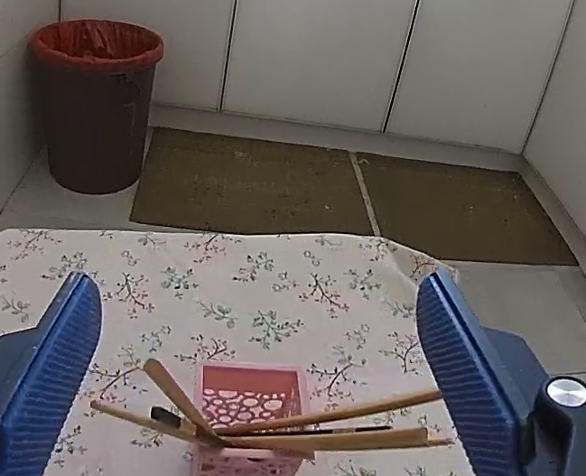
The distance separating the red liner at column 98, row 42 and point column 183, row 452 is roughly 92.4 cm.
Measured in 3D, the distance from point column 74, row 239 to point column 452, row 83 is 99.6 cm.
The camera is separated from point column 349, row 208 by 121.1 cm.
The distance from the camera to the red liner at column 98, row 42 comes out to 106.6 cm.
